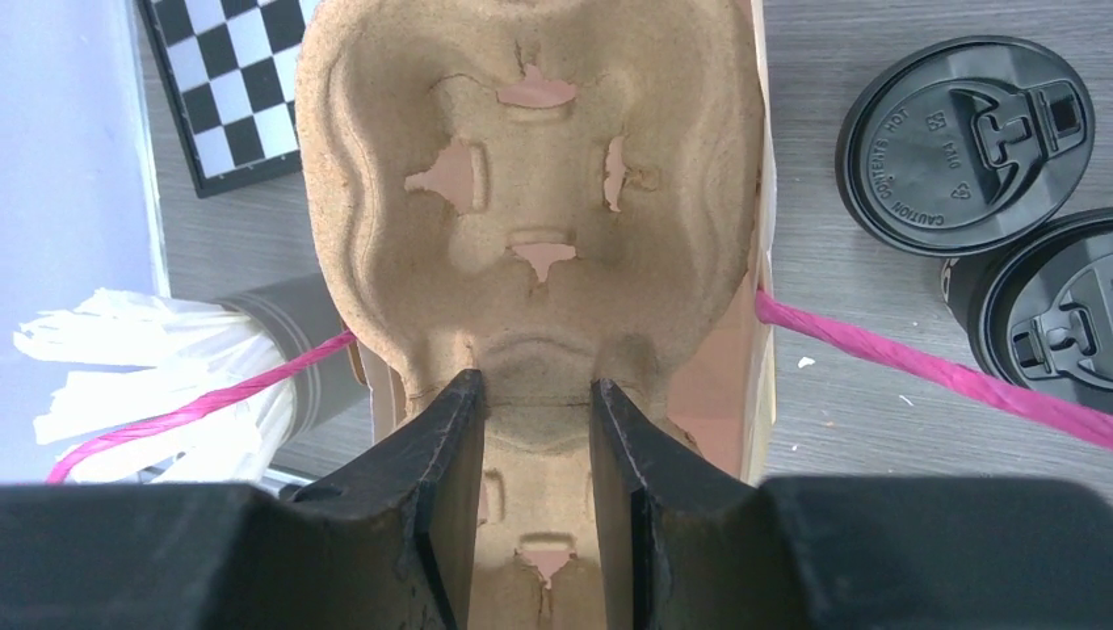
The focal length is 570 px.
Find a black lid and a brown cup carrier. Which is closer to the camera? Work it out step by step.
Black lid: at (967, 127), depth ~ 22.7 cm
Brown cup carrier: at (450, 307), depth ~ 15.7 cm
Depths: 15.7 < 22.7
Closer to the camera: brown cup carrier
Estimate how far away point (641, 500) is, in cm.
7.5
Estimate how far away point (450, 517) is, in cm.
9.7
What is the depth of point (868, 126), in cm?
23.7
